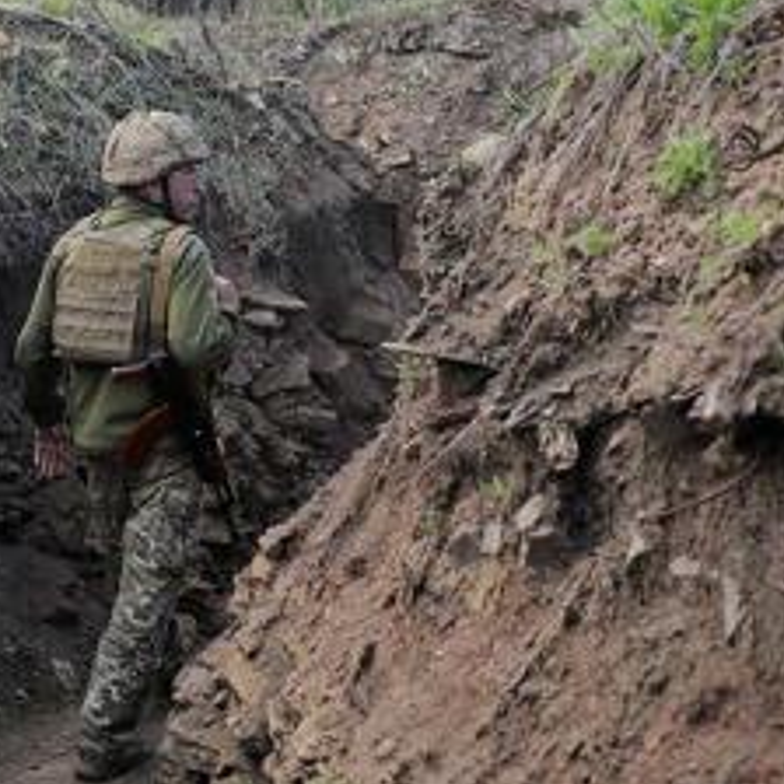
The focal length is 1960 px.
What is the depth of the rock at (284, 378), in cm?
1112.5
